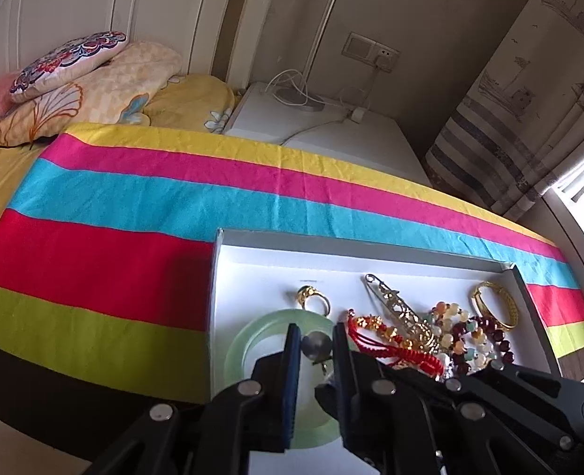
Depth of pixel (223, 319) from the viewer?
The depth is 16.2 centimetres.
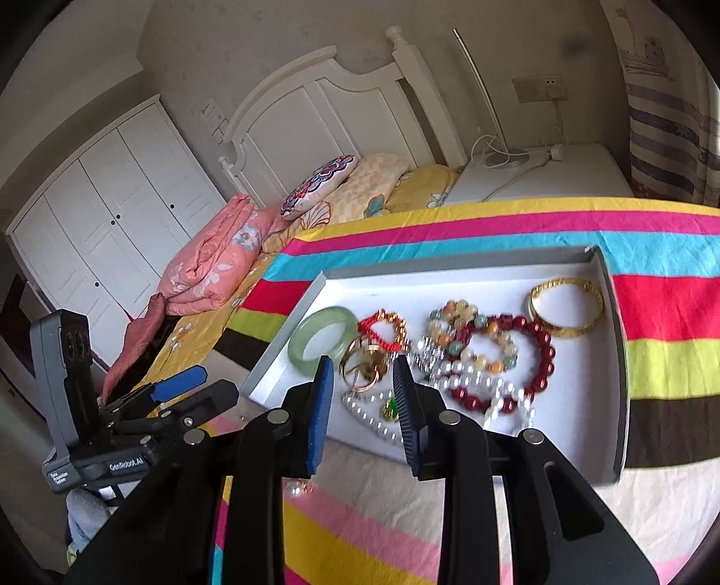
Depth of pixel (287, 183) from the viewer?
The depth is 147.1 centimetres.
